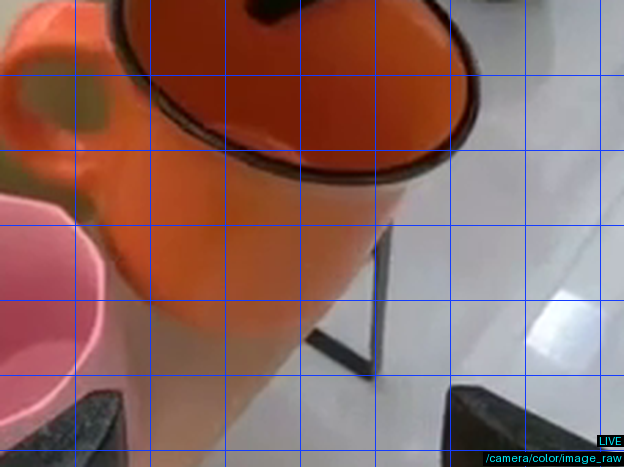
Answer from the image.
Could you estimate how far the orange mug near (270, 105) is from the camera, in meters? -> It's 0.328 m away.
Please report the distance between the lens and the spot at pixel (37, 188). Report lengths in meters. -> About 0.363 m.
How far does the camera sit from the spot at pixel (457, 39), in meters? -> 0.292 m, roughly.
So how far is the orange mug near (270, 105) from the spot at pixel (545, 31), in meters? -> approx 0.402 m
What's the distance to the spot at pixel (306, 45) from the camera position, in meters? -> Maybe 0.316 m.
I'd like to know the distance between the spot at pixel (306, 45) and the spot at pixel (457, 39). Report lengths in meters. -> Roughly 0.054 m.
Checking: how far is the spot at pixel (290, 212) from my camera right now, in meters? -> About 0.259 m from the camera.
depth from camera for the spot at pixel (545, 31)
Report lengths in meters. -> Close to 0.673 m.
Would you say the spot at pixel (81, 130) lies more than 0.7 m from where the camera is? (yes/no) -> no
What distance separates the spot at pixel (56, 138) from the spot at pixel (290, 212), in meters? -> Approximately 0.094 m.
